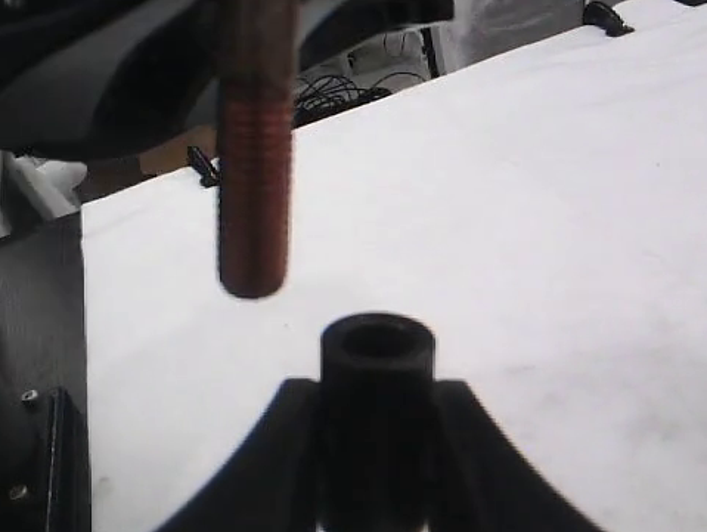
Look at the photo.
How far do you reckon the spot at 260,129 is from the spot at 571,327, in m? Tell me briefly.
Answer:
Just about 0.307 meters.
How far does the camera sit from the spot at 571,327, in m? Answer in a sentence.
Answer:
I'd say 0.363 meters.
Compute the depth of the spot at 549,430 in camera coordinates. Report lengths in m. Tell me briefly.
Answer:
Looks like 0.314 meters.
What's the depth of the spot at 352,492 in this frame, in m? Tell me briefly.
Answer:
Close to 0.109 meters.
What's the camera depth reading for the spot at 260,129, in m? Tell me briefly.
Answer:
Depth: 0.084 meters.
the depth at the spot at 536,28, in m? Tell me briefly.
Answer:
Somewhere near 0.803 meters.
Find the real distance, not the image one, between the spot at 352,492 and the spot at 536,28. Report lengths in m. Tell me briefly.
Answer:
Around 0.785 meters, point to point.
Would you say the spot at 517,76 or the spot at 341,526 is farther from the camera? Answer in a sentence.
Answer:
The spot at 517,76 is deeper.
